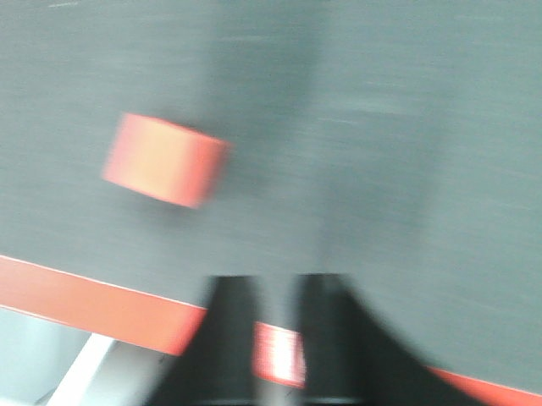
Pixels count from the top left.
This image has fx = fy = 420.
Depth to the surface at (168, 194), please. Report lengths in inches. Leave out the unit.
7.6
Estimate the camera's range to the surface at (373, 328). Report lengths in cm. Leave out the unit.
9.0
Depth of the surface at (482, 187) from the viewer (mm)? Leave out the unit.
217
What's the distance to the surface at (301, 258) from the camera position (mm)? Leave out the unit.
228
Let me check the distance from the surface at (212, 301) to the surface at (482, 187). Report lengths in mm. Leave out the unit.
171
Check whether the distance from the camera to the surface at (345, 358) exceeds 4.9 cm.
yes
